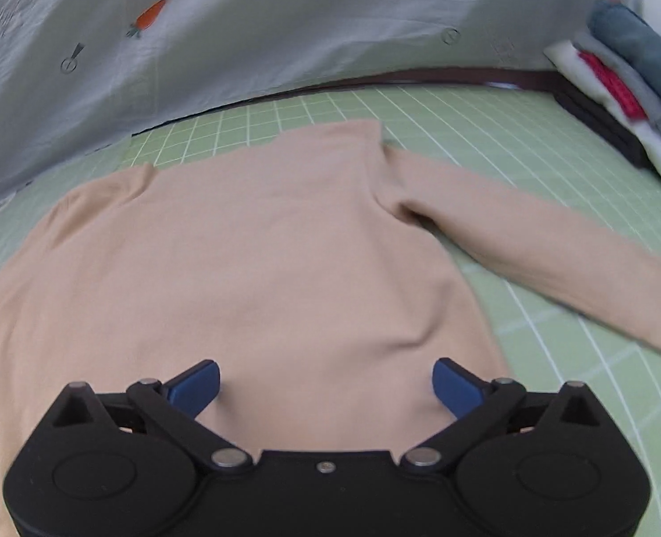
Q1. whats closer to the camera the green gridded mat near (477, 118) or the spot at pixel (87, 400)
A1. the spot at pixel (87, 400)

Q2. Of the spot at pixel (571, 66) and the spot at pixel (234, 260), which has the smaller depth?
A2. the spot at pixel (234, 260)

Q3. Measure the straight-line distance from the green gridded mat near (477, 118) to the peach sweater near (255, 256).
A3. ~34.0 centimeters

